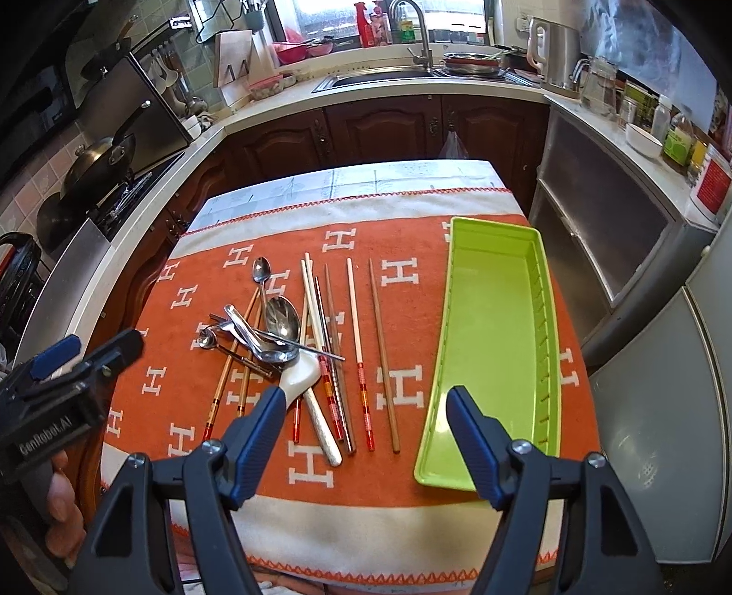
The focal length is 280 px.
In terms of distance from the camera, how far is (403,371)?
0.275m

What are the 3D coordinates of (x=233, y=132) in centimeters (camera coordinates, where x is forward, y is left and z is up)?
(76.1, 44.4, 56.5)

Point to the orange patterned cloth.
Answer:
[411, 320]

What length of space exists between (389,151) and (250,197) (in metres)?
0.520

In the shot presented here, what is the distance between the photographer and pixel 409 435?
0.771 ft

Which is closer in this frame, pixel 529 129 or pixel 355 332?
pixel 355 332

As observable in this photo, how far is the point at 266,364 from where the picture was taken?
0.304 m

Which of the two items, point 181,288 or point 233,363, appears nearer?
point 233,363

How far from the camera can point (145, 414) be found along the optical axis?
27.9 cm

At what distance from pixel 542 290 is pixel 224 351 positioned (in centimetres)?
38.1

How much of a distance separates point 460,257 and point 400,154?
26.33 inches

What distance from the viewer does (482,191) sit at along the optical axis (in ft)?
1.426

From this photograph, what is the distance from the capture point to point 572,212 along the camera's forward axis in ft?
2.122

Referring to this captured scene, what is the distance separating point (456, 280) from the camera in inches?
12.94

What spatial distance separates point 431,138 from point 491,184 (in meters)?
0.468

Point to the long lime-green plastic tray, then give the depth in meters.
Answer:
(498, 320), 0.289 meters

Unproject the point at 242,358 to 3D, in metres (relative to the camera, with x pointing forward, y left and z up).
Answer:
(0.299, 0.142, -0.069)

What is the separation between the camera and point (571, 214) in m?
0.653

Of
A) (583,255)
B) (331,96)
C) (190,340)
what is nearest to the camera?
(190,340)
